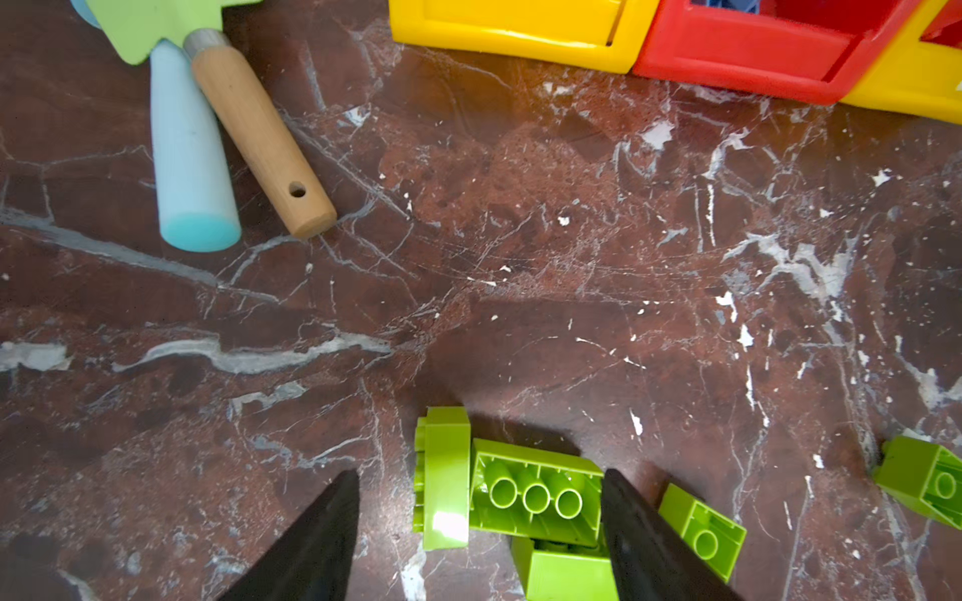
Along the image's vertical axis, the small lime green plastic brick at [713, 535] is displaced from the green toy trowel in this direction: down.
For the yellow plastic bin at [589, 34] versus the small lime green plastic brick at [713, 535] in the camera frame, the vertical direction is up.
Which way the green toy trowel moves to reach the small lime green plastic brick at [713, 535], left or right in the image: right.
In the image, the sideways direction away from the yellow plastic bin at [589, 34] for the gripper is left.
